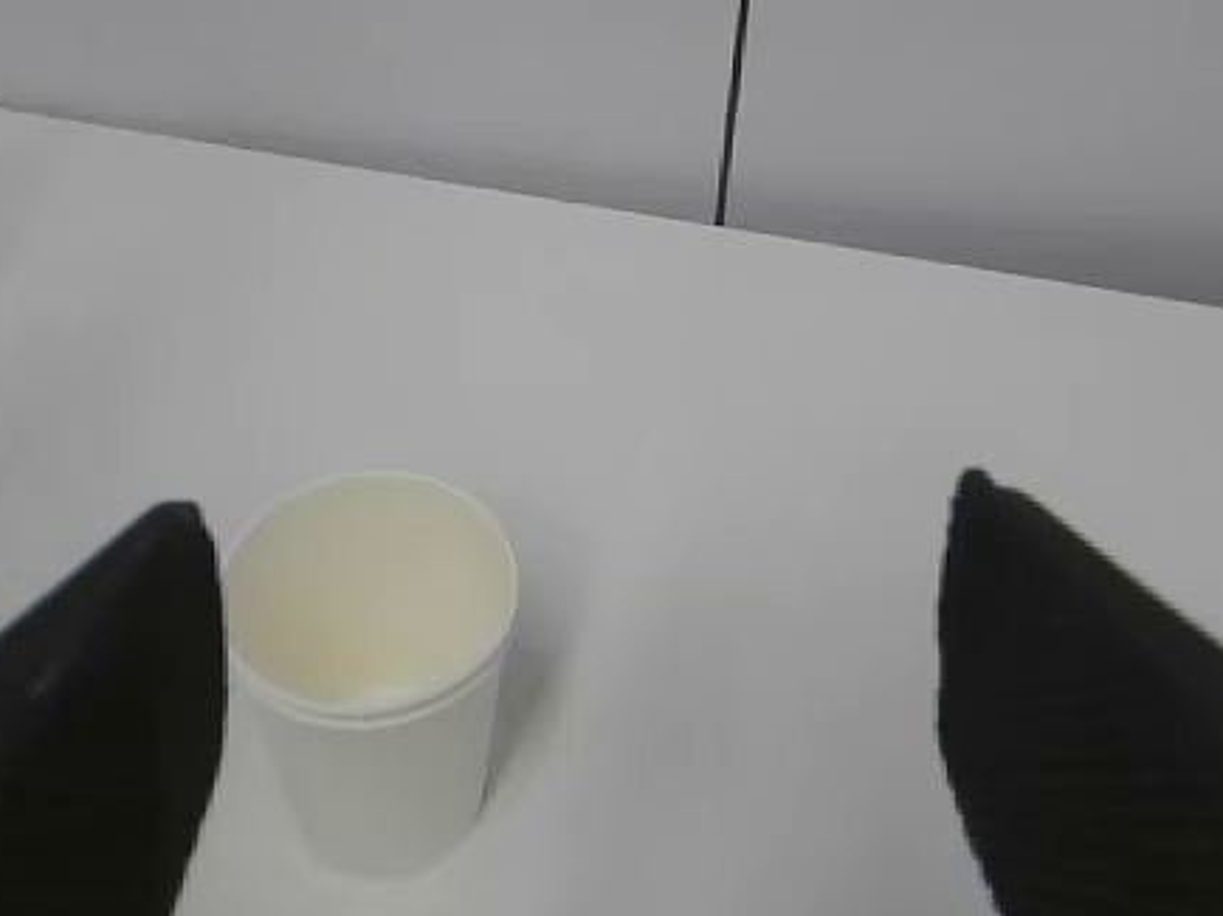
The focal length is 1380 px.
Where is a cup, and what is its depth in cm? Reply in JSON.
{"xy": [370, 663], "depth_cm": 40.8}
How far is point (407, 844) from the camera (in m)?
0.361
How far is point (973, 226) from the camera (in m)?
0.611
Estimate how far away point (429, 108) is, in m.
0.629
